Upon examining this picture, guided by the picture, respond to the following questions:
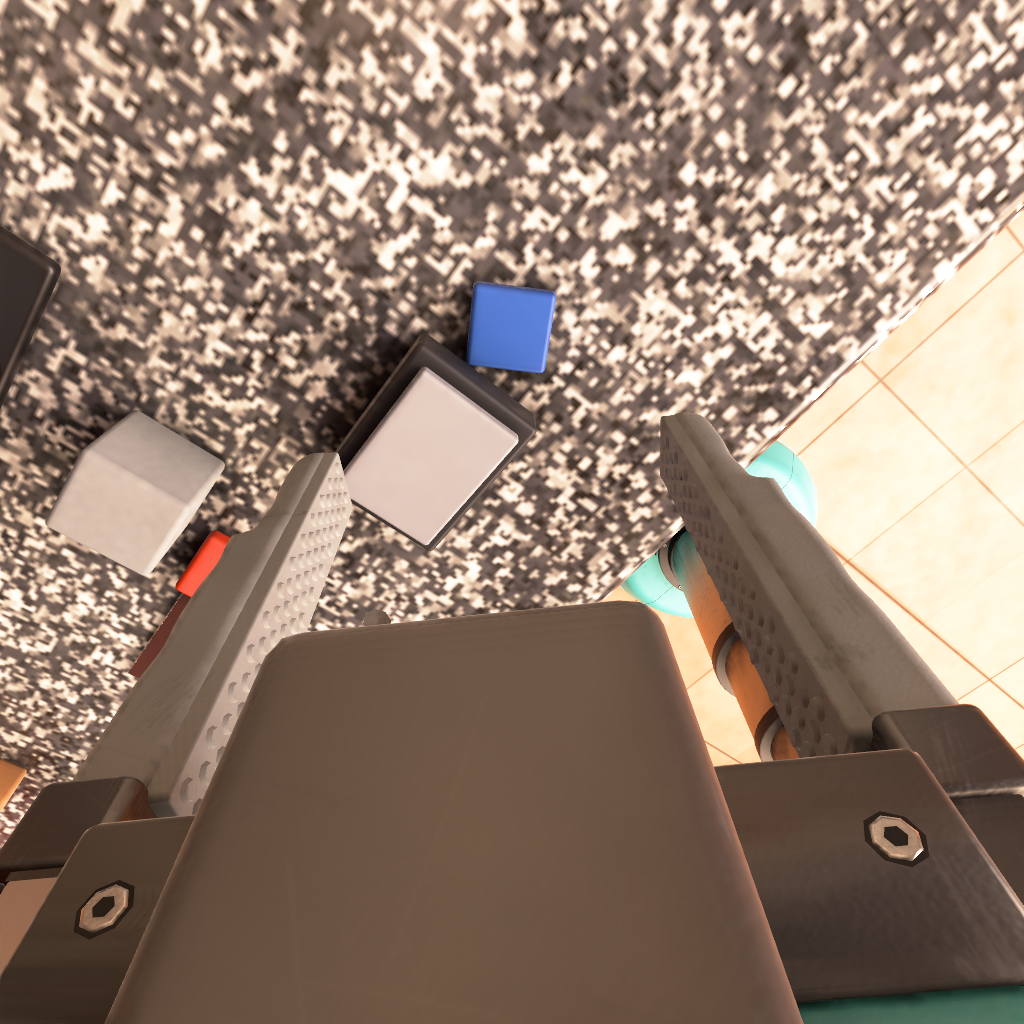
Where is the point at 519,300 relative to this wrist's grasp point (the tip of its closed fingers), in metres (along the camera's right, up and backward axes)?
(0.006, 0.083, -0.126)

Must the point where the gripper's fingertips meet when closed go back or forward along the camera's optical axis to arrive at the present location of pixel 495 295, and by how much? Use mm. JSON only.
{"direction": "forward", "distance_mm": 125}

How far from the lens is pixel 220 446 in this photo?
33.6 cm

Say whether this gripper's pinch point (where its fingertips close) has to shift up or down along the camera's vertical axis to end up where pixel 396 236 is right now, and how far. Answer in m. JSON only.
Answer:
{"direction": "up", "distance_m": 0.109}

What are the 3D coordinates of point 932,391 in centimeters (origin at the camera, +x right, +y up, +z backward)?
(87.2, 25.0, -135.2)

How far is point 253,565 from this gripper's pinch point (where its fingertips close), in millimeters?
69

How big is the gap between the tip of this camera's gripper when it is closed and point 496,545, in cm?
20.6

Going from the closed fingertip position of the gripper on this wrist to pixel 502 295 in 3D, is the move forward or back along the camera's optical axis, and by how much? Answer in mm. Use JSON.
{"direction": "forward", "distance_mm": 125}

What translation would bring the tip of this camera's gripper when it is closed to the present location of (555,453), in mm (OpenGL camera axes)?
(26, 18, -175)

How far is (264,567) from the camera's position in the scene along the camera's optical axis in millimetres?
121

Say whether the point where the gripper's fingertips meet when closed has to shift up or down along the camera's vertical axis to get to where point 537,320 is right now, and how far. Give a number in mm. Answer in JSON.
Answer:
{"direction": "up", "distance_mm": 75}

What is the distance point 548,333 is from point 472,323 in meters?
0.035

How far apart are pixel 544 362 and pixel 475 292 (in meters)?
0.045

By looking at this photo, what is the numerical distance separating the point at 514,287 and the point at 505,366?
3.6 centimetres

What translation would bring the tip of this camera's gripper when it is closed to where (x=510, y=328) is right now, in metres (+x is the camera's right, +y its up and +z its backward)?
(0.002, 0.072, -0.133)

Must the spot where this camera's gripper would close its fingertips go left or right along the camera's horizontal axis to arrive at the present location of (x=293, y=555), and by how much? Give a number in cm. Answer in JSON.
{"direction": "left", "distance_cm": 4.0}

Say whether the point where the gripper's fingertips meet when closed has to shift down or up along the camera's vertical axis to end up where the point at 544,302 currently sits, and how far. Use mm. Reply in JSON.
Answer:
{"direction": "up", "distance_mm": 82}

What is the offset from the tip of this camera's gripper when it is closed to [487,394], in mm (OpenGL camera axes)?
(-9, 42, -136)

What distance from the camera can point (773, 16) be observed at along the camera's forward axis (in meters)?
0.252

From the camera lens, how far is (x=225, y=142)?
26.9 centimetres
